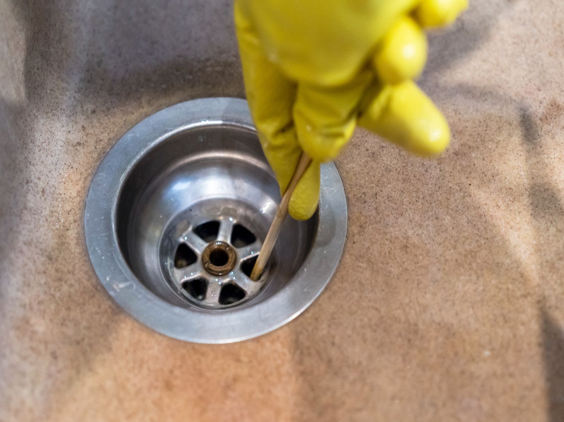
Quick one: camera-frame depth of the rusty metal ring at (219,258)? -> About 33.4 centimeters.
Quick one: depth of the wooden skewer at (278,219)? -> About 27.6 centimeters.
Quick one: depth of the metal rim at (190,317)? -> About 26.3 centimeters.
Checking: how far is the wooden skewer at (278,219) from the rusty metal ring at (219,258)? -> About 6.8 centimeters.
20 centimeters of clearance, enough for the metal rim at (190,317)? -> Yes.
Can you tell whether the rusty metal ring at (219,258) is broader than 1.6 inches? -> No.
